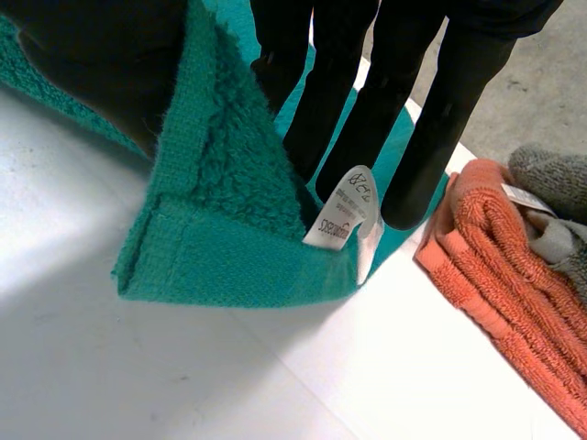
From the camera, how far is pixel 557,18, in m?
approximately 0.467 metres
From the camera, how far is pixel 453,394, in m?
approximately 0.186 metres
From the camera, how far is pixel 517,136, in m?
approximately 0.537 metres
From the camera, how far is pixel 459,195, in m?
approximately 0.241 metres
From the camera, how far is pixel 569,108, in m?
approximately 0.498 metres
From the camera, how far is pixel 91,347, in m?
approximately 0.112 metres
